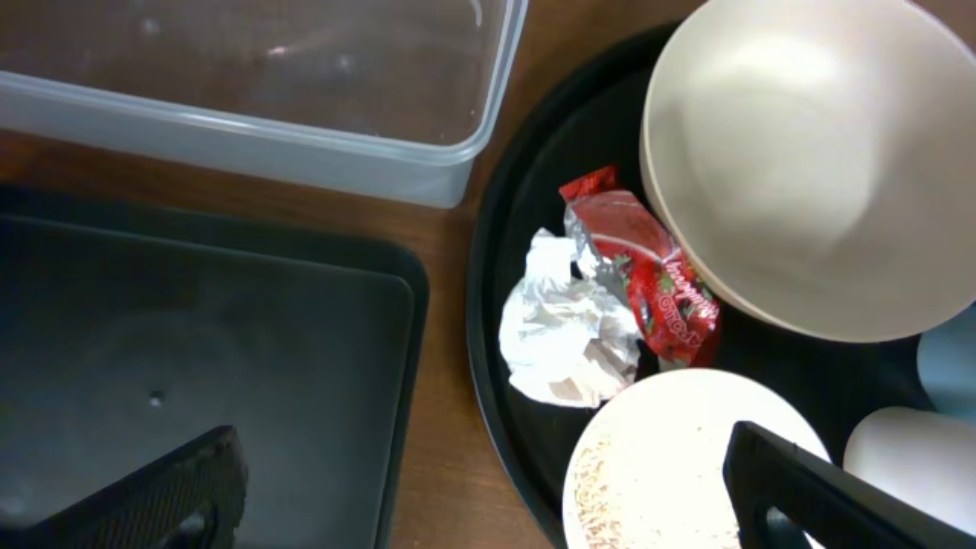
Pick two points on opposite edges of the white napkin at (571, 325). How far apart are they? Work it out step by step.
Physical size ≈ 7.3 cm
Edge pixels: (507, 303), (637, 349)
Apparent size = sqrt((637 - 507)^2 + (349 - 303)^2) = 138 px
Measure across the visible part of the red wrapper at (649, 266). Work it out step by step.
Physical size ≈ 3.4 cm
Edge pixels: (623, 281), (680, 249)
Apparent size = sqrt((680 - 623)^2 + (281 - 249)^2) = 65 px
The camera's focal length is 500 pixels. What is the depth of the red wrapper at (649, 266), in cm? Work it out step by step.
Depth = focal length * physical size / apparent size = 500 * 3.4 / 65 = 26.2 cm
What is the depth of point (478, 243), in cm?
27.2
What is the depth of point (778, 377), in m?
0.277
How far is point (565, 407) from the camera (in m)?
0.265
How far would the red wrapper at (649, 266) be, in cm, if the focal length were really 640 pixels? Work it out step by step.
Depth = focal length * physical size / apparent size = 640 * 3.4 / 65 = 33.5 cm
